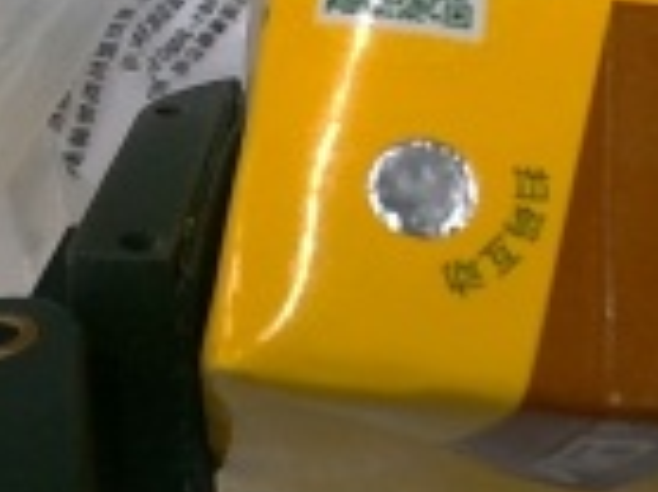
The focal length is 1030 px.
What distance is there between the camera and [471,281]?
0.062 metres

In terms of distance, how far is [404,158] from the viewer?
64 mm

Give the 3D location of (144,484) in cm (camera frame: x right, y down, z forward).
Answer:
(-1.4, 1.8, 8.2)

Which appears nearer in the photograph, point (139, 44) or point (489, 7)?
point (489, 7)

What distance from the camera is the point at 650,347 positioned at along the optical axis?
62 mm

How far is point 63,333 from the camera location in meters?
0.074

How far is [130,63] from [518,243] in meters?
0.124

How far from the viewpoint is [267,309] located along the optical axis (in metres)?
0.062

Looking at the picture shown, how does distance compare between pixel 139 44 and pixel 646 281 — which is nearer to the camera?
pixel 646 281

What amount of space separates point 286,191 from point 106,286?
20 millimetres

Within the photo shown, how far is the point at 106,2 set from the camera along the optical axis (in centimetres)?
17.7

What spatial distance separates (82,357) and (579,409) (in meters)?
0.034

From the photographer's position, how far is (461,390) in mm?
61

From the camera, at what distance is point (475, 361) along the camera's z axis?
0.201ft

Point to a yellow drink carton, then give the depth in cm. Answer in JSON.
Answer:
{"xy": [551, 35], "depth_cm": 6.6}

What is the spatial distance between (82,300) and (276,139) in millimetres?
22

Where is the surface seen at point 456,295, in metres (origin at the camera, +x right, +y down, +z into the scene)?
(0.008, 0.003, 0.062)

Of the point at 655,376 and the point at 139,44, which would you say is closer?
the point at 655,376
